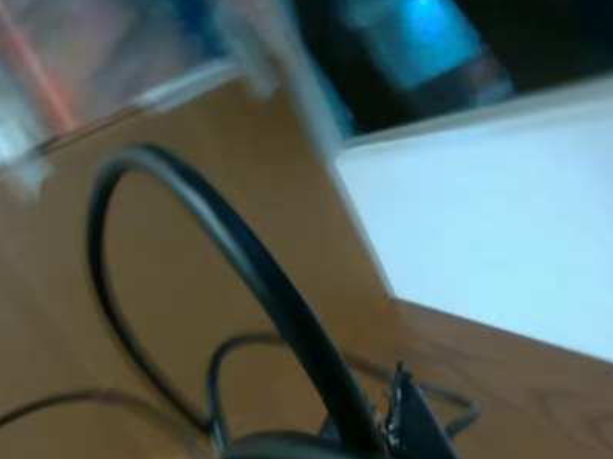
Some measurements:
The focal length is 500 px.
Estimate the distance between the camera and the spot at column 177, row 282. Answer in a sentence.
=> Along the camera's viewing axis, the spot at column 177, row 282 is 0.969 m out.
distance camera the spot at column 288, row 169
Answer in a sentence.
=> In this image, the depth of the spot at column 288, row 169 is roughly 1.040 m.
The spot at column 592, row 187 is how far from the camera? Answer in a sentence.
=> Along the camera's viewing axis, the spot at column 592, row 187 is 0.544 m out.
what depth is the spot at column 191, row 124 at
Answer in a sentence.
=> The spot at column 191, row 124 lies at roughly 0.965 m from the camera.
Which sits in front relative to the camera, the spot at column 259, row 316 or the spot at column 33, row 190? Answer in a sentence.
=> The spot at column 259, row 316 and the spot at column 33, row 190 differ in depth, and the closer of them is the spot at column 33, row 190.
what is distance of the spot at column 437, row 11 to the camera
Answer in a sentence.
=> In this image, the depth of the spot at column 437, row 11 is roughly 0.709 m.
